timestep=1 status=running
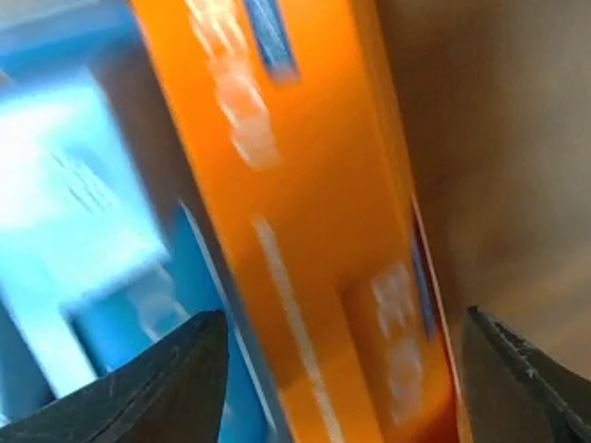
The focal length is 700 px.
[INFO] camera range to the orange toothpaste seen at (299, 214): 11.9 centimetres
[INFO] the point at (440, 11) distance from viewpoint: 13.8 centimetres
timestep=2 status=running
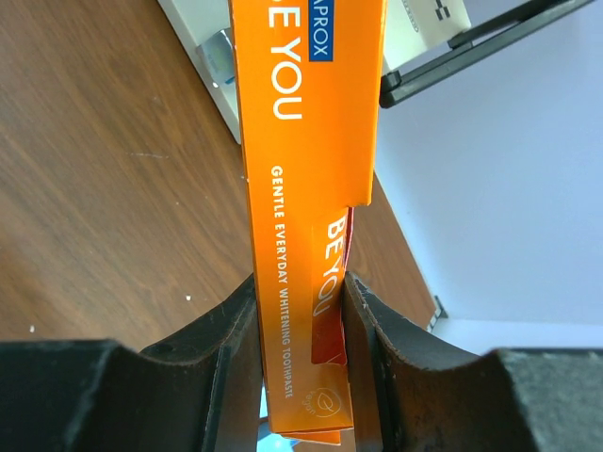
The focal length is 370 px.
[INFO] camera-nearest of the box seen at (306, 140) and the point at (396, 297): The box seen at (306, 140)
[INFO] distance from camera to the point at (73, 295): 33.0 centimetres
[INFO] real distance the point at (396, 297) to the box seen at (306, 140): 63.2 centimetres
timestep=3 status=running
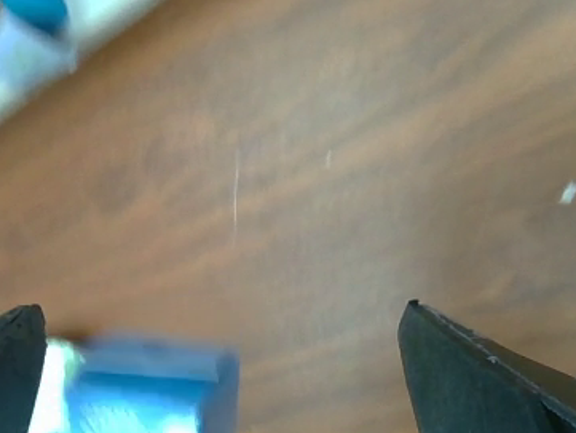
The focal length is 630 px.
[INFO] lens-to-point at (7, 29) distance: 29.5 centimetres
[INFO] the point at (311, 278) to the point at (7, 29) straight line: 19.5 centimetres
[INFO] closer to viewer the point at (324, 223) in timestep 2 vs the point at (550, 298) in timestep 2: The point at (324, 223) in timestep 2
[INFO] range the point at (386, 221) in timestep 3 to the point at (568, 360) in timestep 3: 9.8 centimetres
